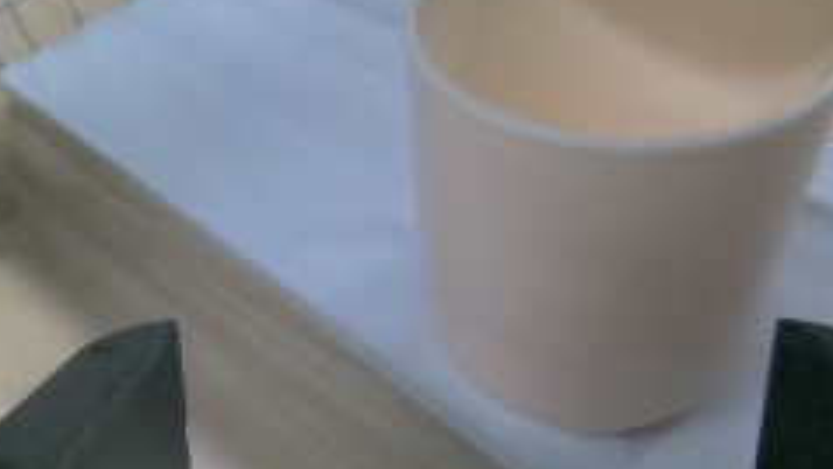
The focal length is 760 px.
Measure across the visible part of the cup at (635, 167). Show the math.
Real size ≈ 7.6 cm
Edge pixels: (415, 74), (786, 231)
Size in the image = sqrt((786 - 415)^2 + (231 - 74)^2) = 403 px
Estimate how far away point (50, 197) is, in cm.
28.8
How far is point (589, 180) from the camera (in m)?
0.124
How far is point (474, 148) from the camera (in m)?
0.132
